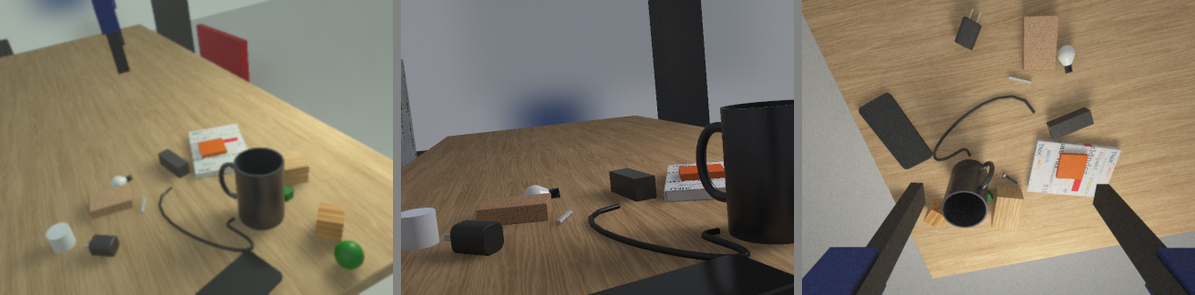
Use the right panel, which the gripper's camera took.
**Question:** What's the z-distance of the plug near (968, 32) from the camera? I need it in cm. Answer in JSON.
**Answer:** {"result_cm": 34.2}

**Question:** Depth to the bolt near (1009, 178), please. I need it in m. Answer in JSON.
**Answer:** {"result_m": 0.478}

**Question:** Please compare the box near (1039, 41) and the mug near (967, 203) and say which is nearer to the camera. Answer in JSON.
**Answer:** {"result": "box"}

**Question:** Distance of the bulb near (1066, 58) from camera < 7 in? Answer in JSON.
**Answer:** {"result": false}

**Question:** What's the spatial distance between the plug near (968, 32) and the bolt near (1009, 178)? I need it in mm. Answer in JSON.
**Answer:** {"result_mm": 290}

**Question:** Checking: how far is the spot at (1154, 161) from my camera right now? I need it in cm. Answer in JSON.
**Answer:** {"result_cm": 48.5}

